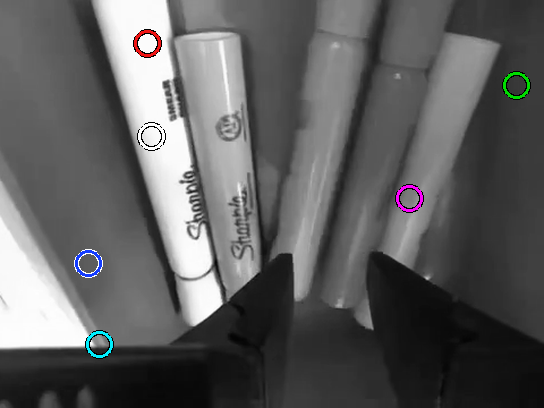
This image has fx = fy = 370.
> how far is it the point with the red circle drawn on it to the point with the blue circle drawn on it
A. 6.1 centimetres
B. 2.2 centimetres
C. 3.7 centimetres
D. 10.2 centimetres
A.
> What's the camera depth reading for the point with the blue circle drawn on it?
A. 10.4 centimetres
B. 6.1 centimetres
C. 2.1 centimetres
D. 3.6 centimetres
A.
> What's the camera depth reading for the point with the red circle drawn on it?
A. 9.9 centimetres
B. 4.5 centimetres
A.
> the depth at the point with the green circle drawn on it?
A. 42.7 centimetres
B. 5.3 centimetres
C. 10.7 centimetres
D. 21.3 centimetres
C.
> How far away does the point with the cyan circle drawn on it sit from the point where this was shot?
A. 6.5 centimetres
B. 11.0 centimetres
B.
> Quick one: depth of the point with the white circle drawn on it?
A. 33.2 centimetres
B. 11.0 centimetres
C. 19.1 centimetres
B.
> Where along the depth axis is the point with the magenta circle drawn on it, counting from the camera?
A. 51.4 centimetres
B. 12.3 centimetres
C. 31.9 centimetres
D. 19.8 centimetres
B.
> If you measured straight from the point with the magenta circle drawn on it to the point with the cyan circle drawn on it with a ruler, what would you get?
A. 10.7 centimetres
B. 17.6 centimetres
A.
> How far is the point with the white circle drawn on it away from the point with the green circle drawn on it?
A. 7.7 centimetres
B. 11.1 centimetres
B.
